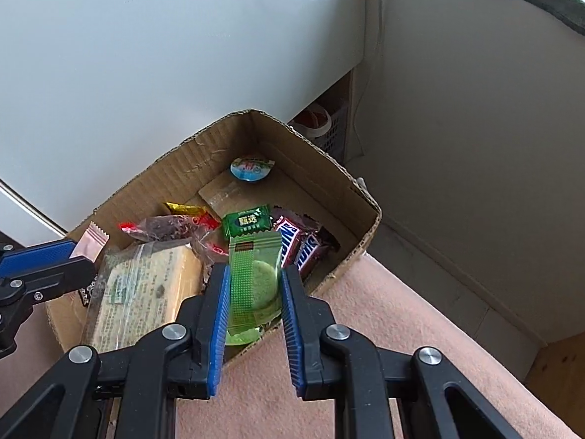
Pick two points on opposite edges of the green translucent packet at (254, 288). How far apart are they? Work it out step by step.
Actual span ≈ 4.0 cm
Endpoints: (254, 327), (255, 233)
Apparent span = √((255 - 254)² + (327 - 233)²) = 94 px
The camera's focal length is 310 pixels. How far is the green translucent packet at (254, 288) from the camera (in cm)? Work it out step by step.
Depth = focal length · actual span / apparent span = 310 · 4.0 / 94 = 13.2 cm
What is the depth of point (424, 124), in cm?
57.2
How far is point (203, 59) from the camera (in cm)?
32.7
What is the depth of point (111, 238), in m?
0.276
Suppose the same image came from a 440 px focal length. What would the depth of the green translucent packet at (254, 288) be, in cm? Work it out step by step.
Depth = focal length · actual span / apparent span = 440 · 4.0 / 94 = 18.7 cm
